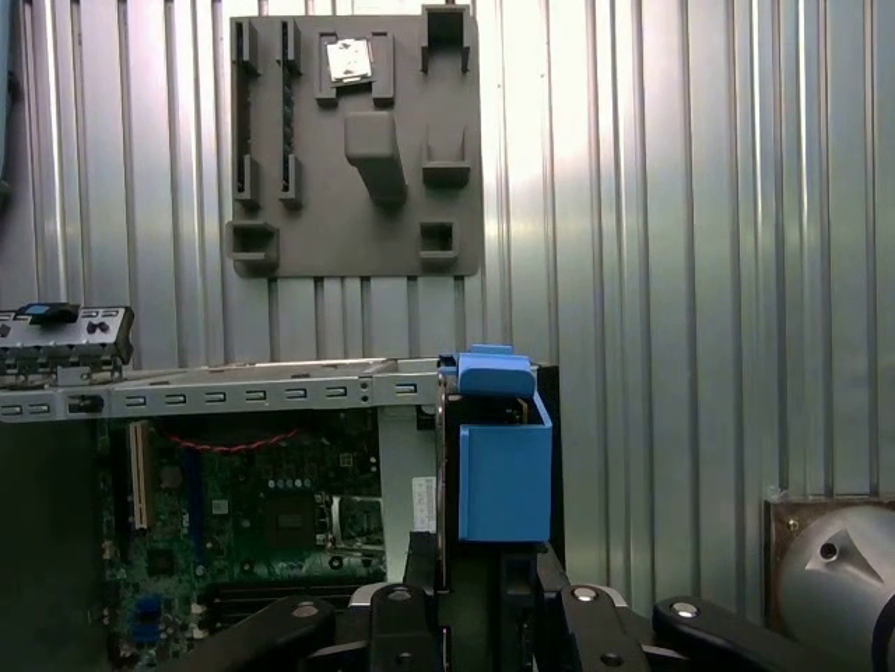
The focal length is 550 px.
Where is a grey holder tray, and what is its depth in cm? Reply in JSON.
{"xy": [358, 161], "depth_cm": 33.5}
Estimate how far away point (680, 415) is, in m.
0.477
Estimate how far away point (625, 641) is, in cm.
9.3
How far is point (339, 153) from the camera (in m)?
0.463
